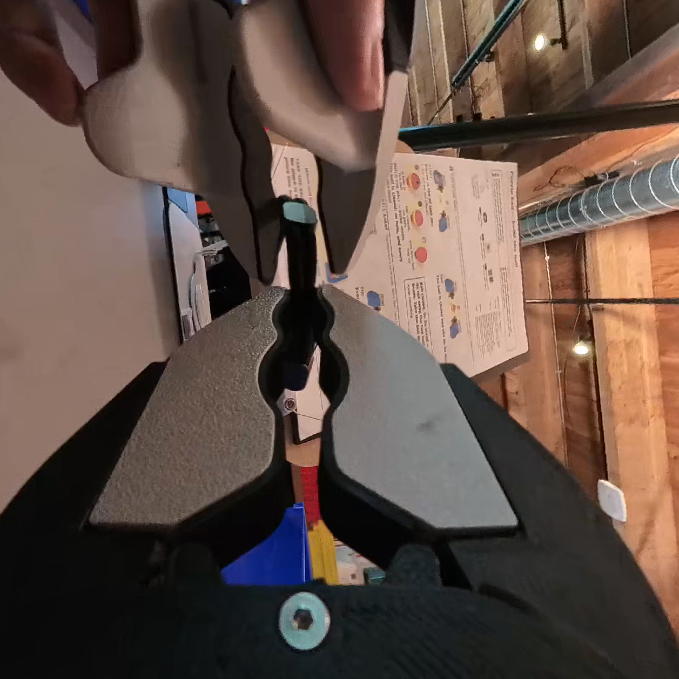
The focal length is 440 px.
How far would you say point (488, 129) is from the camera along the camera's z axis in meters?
0.865

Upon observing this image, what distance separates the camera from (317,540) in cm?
186.8

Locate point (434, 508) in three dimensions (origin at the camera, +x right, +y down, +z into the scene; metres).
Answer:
(0.014, 0.025, 0.069)

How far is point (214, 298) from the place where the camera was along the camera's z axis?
0.905m

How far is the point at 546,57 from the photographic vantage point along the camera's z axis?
409.5 cm

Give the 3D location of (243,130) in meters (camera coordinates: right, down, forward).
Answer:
(-0.031, -0.067, 0.133)

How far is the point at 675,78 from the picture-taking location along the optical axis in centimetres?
208.7

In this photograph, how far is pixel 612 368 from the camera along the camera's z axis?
11.208ft

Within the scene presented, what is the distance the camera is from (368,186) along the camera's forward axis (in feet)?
0.388

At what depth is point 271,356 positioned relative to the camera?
0.098 metres

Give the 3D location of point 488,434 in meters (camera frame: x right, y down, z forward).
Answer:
(0.026, 0.017, 0.083)

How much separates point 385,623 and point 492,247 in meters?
0.628

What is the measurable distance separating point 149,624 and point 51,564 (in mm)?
19

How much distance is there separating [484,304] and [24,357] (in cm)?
54.7

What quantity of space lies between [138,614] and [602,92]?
8.648ft

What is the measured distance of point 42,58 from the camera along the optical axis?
0.103 m
